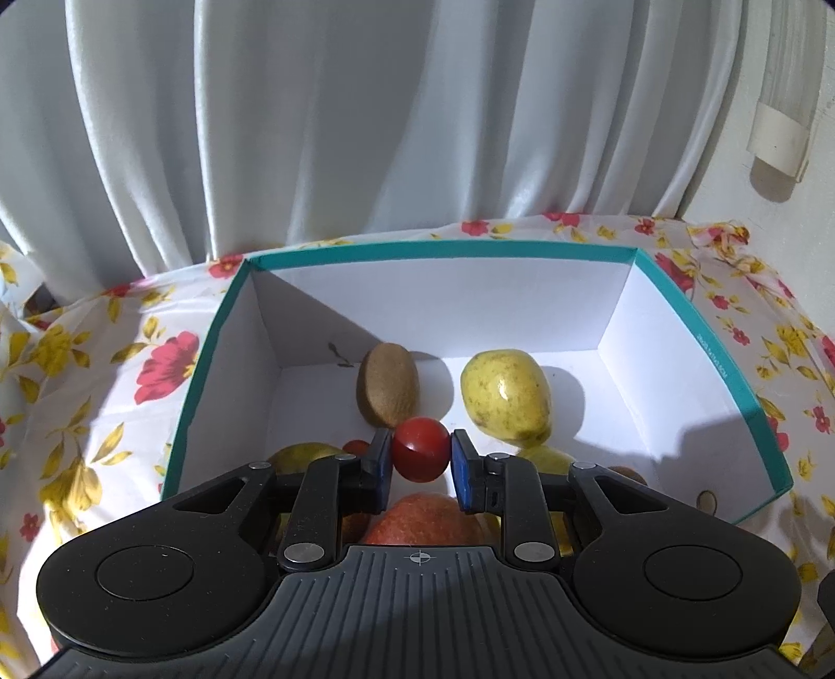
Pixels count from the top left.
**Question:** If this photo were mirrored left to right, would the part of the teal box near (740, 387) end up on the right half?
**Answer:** No.

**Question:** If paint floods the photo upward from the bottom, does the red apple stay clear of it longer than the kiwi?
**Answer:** No.

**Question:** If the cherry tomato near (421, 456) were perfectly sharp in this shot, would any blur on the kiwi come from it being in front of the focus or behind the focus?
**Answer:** Behind the focus.

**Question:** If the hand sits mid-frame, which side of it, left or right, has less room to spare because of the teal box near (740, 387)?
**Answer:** Right.

